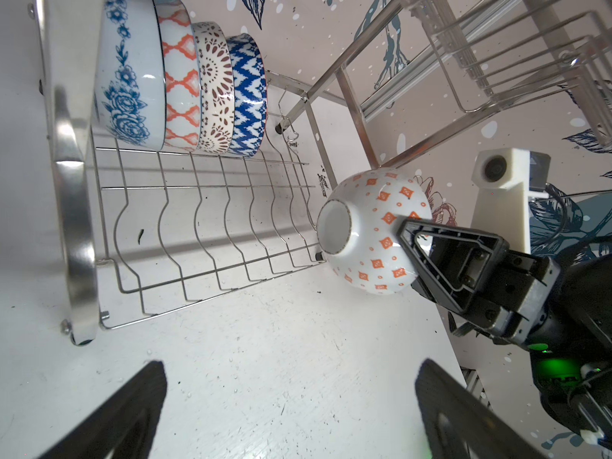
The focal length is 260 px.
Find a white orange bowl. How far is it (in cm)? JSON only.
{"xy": [368, 234], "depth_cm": 20.9}
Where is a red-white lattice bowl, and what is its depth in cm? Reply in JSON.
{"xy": [180, 79], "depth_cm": 18.8}
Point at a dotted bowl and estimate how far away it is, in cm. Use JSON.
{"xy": [215, 87], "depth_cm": 21.2}
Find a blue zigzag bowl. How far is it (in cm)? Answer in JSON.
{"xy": [247, 95], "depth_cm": 23.1}
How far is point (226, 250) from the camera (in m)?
0.32
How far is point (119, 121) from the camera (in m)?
0.19
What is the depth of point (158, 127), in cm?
19.7
